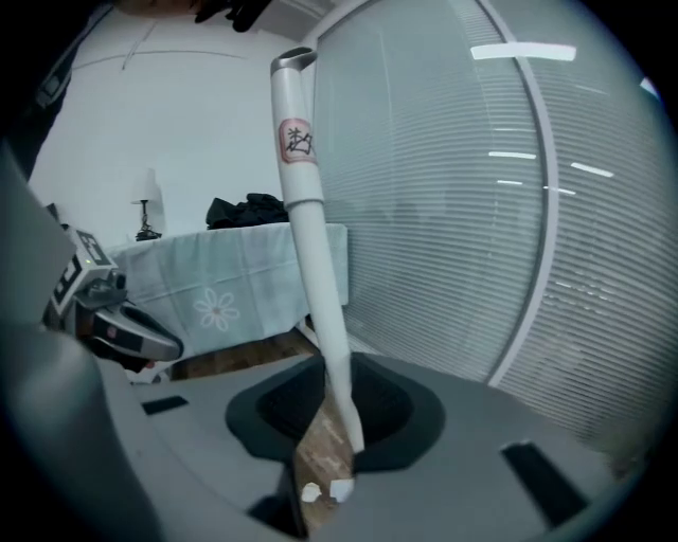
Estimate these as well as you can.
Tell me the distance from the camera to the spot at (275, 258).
Approximately 569 millimetres
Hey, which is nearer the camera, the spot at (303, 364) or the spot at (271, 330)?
The spot at (303, 364)
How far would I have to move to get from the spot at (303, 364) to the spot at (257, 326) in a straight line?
Approximately 575 millimetres
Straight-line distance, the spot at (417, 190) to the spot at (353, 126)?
Approximately 482 millimetres
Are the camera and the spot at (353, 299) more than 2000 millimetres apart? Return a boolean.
False
